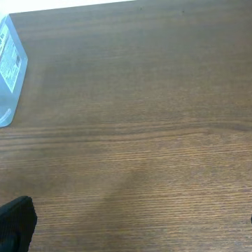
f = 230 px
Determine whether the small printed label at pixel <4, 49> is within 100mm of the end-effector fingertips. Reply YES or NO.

NO

